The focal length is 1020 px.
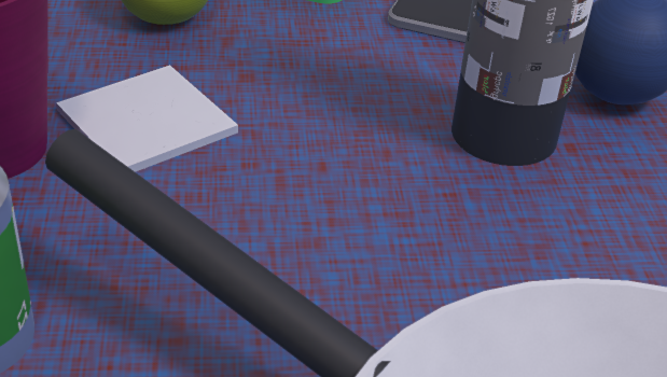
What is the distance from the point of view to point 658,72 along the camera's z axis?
1.897 feet

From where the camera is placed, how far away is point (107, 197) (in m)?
0.423

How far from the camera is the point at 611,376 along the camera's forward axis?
43.3cm

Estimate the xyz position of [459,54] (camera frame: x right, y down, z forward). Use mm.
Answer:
(80, -85, 654)

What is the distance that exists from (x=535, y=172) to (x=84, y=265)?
0.246 m

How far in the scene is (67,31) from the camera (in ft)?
2.129

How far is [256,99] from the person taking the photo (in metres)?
0.600

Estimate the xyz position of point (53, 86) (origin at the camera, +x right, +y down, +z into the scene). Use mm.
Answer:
(-167, -61, 599)

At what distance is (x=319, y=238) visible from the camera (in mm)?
507

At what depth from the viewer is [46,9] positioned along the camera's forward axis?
1.633ft

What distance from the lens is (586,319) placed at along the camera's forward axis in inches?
16.88

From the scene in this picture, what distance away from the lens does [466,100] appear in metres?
0.558

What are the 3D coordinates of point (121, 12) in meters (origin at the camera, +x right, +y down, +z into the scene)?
(-0.141, -0.117, 0.672)

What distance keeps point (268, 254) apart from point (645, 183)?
0.699 ft
